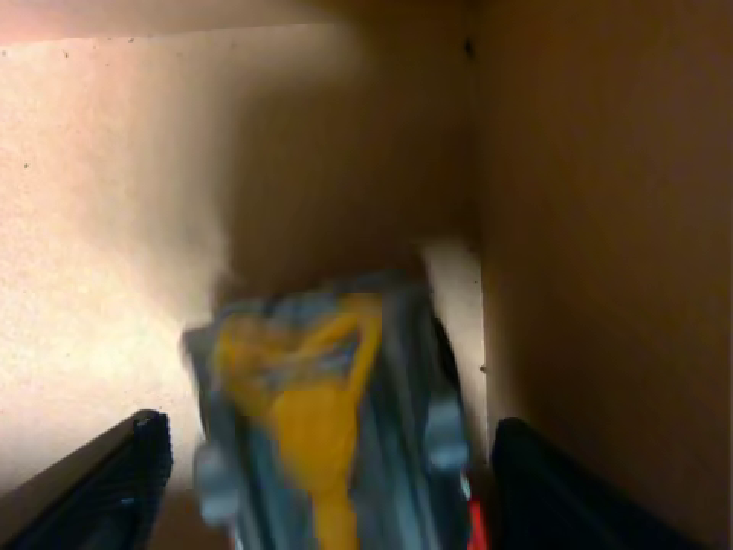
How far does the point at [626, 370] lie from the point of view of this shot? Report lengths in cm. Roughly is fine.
8 cm.
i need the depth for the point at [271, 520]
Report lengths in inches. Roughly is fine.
3 in.
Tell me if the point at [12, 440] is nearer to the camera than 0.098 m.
No.
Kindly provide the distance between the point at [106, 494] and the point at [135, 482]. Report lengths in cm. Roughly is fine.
1 cm.
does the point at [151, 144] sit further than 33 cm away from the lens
No.
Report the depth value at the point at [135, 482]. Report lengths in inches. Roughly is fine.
3 in.
